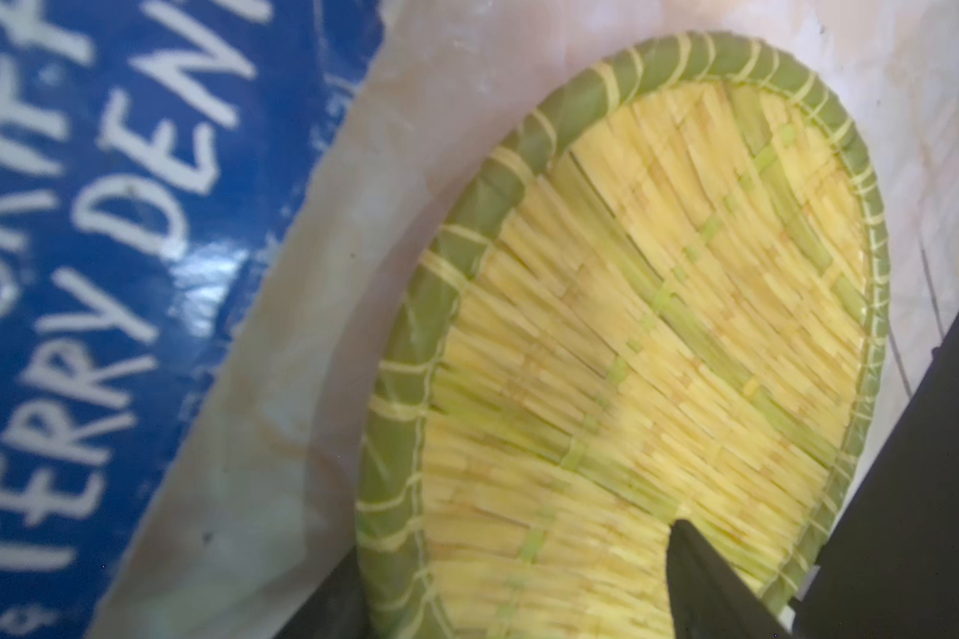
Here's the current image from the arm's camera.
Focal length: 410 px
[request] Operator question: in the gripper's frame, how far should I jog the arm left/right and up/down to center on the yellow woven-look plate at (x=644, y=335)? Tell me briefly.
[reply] You'd move 0.036 m right and 0.026 m up.
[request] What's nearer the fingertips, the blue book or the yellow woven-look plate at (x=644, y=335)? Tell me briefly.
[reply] It's the yellow woven-look plate.
